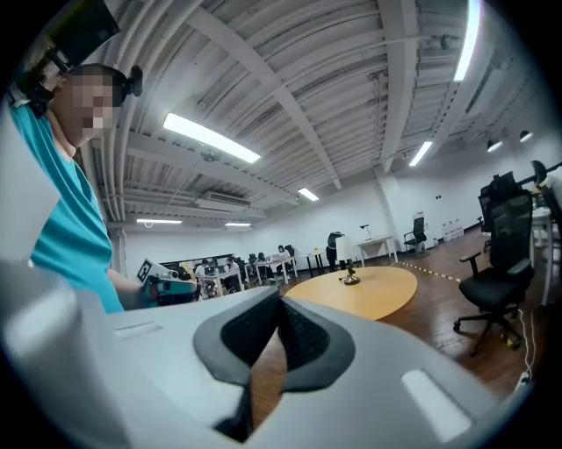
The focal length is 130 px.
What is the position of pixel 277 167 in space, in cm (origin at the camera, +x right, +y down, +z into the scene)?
(-5.9, -110.6, 293.1)

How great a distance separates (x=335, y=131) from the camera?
2.262m

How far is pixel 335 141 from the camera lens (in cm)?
251.4

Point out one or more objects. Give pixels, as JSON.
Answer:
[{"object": "chair", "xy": [500, 255]}]

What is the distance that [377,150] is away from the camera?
2883 millimetres

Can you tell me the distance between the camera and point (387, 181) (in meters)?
3.551

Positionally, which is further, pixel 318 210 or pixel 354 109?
pixel 318 210

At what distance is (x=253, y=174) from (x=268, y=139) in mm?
1009

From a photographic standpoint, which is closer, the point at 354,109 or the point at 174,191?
the point at 354,109

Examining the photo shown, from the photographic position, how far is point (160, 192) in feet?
8.679

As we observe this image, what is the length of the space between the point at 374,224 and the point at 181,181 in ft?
17.787

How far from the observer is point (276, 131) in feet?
6.718

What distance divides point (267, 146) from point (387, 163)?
3539 mm

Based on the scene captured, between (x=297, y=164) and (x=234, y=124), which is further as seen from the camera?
(x=297, y=164)

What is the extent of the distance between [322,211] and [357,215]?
3.844 feet

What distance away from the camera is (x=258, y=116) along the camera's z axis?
67.19 inches

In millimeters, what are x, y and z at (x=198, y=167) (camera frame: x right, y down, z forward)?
(-1486, -888, 2144)

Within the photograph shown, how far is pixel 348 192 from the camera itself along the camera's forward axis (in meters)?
4.201
